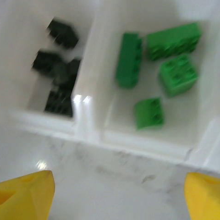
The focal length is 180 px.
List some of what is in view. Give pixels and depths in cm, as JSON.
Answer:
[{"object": "tray", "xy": [146, 144], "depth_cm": 17.9}, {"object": "green legos", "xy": [173, 69], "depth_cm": 19.4}]

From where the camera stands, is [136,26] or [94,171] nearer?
[94,171]

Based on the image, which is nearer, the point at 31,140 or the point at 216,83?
the point at 216,83

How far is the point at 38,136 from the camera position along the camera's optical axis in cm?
24.8

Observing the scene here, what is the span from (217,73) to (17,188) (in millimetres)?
163

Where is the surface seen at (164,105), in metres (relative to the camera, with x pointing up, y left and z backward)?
(0.006, -0.069, -0.226)

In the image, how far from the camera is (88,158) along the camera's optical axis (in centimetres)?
22.9

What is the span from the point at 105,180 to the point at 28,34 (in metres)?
0.211

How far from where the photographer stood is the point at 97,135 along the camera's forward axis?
0.189 m

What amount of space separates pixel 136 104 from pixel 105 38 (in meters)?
0.083

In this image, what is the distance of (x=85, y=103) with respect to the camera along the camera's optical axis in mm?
167

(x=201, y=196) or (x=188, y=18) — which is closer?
(x=201, y=196)

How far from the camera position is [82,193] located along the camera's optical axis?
219mm

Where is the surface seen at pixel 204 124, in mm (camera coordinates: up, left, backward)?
(-13, -84, -157)

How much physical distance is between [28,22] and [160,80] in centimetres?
18.6

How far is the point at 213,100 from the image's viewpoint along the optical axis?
0.478 ft

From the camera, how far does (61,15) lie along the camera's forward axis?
0.836 feet

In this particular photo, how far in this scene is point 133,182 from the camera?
0.693 feet
